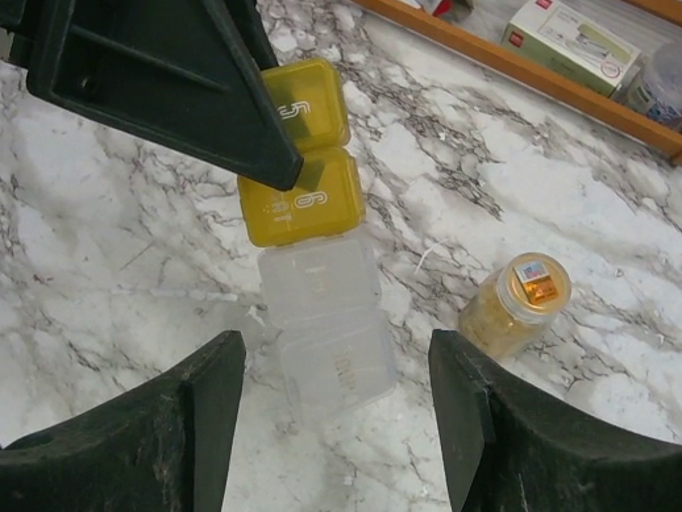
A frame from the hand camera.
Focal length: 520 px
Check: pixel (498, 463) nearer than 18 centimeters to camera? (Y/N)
Y
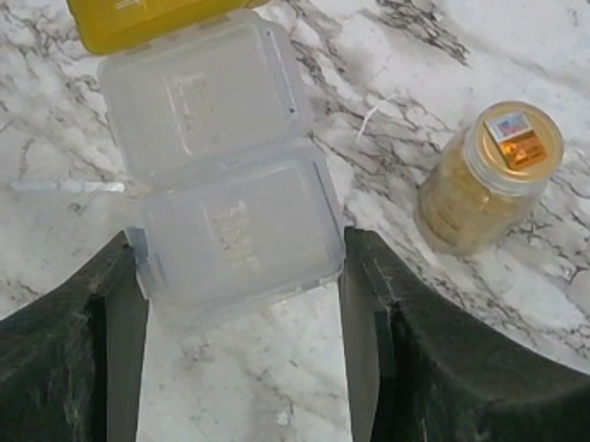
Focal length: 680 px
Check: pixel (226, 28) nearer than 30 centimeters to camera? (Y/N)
Y
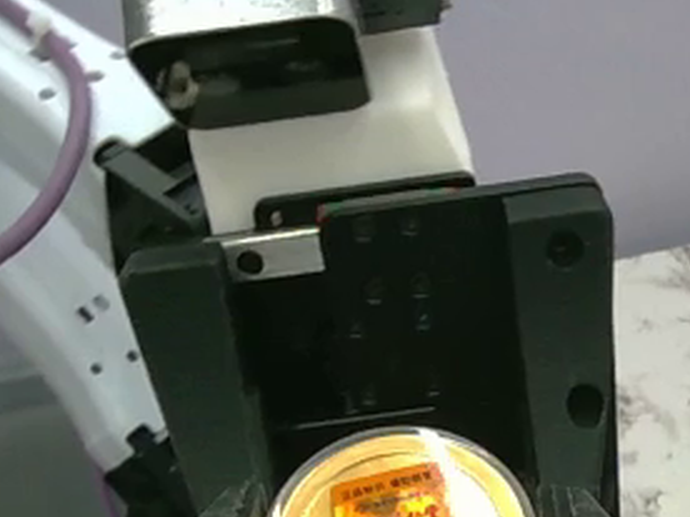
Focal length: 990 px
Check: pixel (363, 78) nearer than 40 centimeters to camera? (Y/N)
Y
